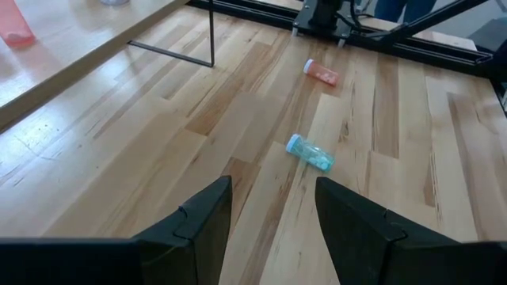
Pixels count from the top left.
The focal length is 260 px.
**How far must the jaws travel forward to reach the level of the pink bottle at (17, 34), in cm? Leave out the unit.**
14.3

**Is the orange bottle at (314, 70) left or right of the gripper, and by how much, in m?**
0.096 right

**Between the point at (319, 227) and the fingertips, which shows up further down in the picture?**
the point at (319, 227)

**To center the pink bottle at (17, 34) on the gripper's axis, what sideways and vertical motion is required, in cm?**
21.7 left, 7.0 up

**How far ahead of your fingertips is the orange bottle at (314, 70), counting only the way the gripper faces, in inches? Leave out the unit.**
15.5

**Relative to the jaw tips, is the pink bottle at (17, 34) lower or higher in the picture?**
higher

